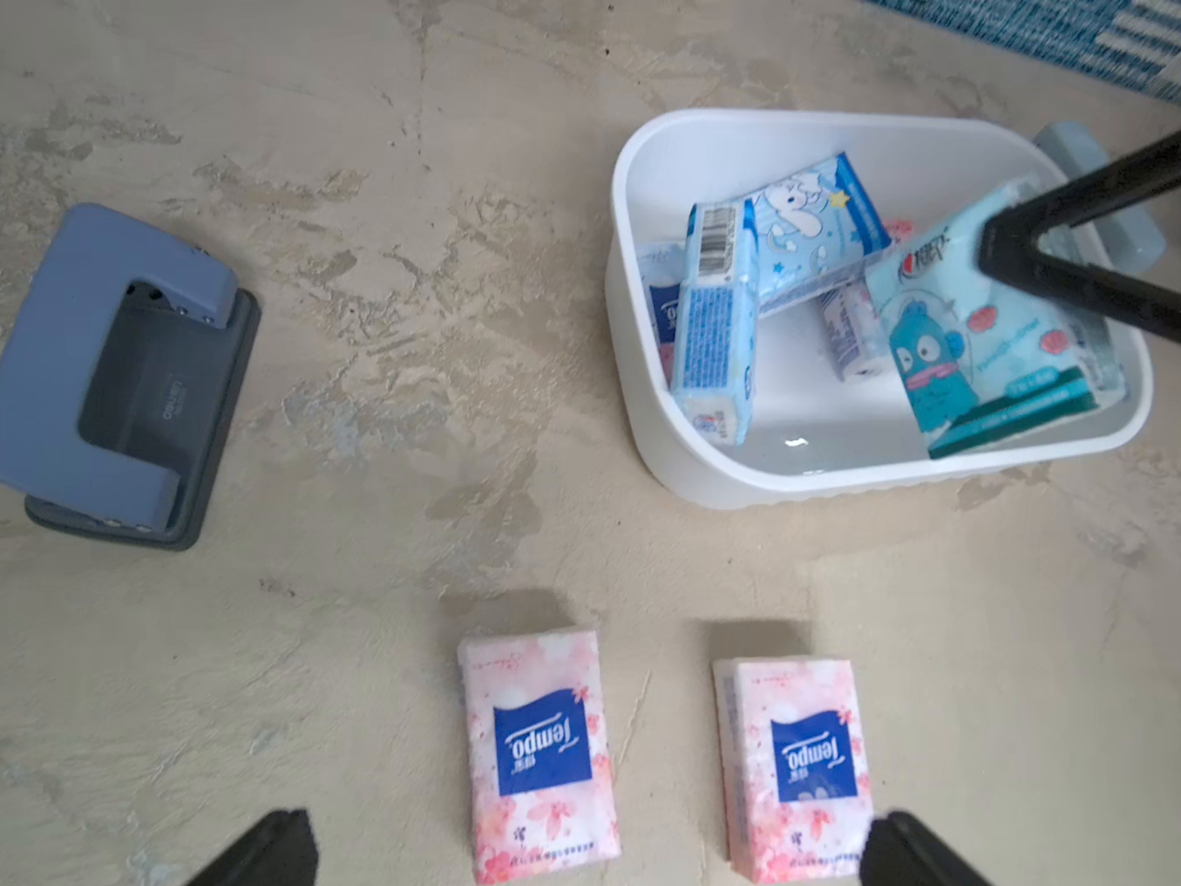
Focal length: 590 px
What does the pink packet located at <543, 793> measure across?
Roughly 1.8 inches.
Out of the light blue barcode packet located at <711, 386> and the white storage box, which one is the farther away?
The white storage box.
